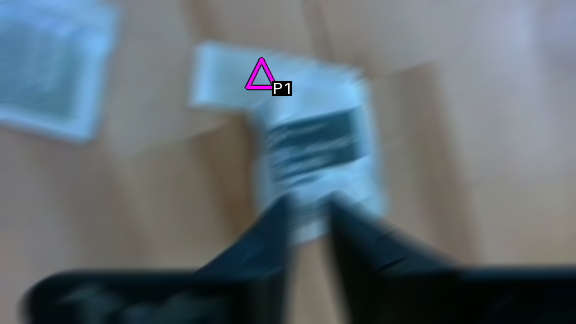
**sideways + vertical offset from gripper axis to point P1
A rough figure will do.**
Left: 1 in / up: 2 in.

